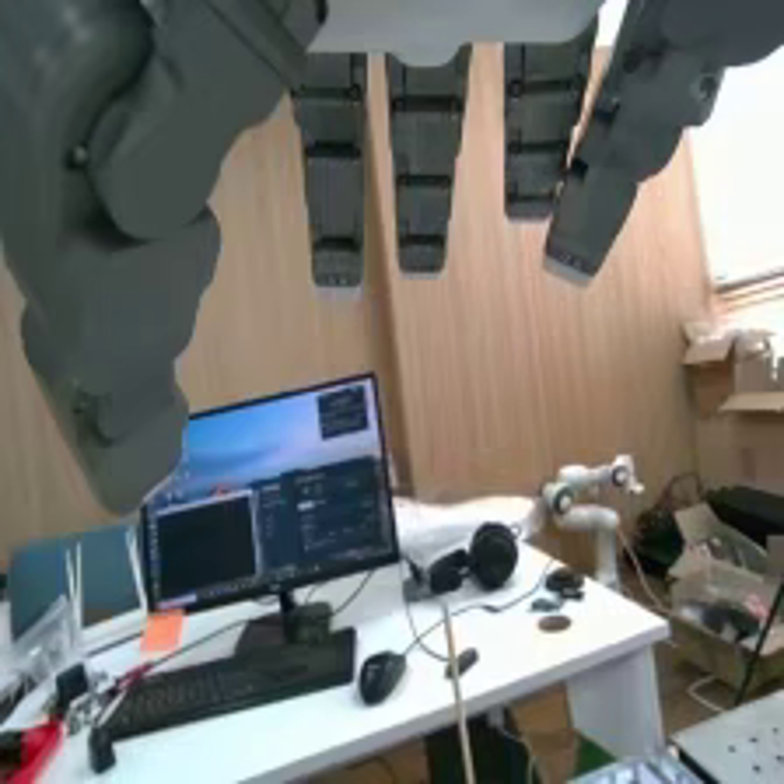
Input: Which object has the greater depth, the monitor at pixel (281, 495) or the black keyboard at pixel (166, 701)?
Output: The monitor.
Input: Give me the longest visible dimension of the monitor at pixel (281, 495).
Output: 53.1 cm.
